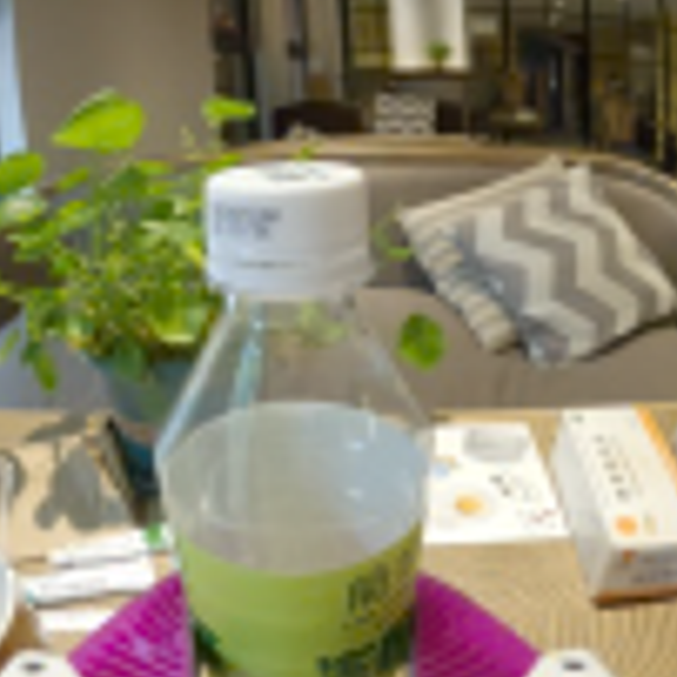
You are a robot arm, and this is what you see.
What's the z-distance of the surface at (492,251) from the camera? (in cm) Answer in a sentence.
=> The surface at (492,251) lies at roughly 117.0 centimeters from the camera.
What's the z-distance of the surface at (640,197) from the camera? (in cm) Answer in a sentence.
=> The surface at (640,197) lies at roughly 121.4 centimeters from the camera.
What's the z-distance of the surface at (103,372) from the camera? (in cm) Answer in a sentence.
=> The surface at (103,372) lies at roughly 39.8 centimeters from the camera.
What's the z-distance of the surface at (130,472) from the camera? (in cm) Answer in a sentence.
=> The surface at (130,472) lies at roughly 43.6 centimeters from the camera.
